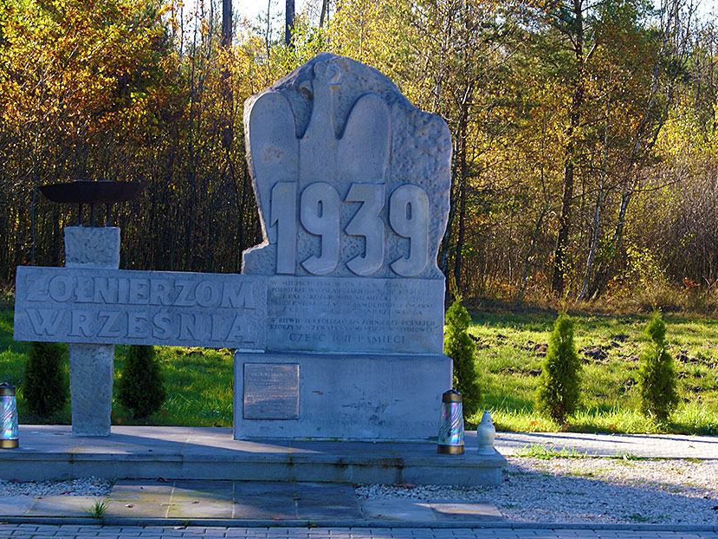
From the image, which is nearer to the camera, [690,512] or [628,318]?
[690,512]

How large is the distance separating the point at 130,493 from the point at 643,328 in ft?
46.4

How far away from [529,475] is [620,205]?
1911 cm

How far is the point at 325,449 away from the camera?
321 inches

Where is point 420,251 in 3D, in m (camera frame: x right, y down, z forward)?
(0.53, -0.15, 8.81)

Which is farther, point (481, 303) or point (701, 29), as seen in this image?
point (701, 29)

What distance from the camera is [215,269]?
19.2 metres

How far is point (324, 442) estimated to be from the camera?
847 cm

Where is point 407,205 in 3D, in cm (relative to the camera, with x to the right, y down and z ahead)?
(41, -54, 879)

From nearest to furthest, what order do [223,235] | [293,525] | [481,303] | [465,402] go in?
[293,525], [465,402], [223,235], [481,303]

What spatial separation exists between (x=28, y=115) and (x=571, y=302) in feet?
39.7

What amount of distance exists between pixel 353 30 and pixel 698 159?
10.4m

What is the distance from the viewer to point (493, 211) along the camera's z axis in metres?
23.7

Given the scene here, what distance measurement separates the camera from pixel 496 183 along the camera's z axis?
24260 millimetres

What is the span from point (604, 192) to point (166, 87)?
11.5 metres

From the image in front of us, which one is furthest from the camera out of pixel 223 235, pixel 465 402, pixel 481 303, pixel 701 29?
pixel 701 29

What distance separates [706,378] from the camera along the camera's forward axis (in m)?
15.3

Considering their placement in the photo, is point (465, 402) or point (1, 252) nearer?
point (465, 402)

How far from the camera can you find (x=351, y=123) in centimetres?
878

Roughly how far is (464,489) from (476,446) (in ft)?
2.47

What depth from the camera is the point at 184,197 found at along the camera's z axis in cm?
1931

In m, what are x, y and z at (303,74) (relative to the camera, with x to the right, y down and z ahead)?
(-0.47, -1.66, 8.85)

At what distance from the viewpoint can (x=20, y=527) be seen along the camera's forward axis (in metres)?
6.53
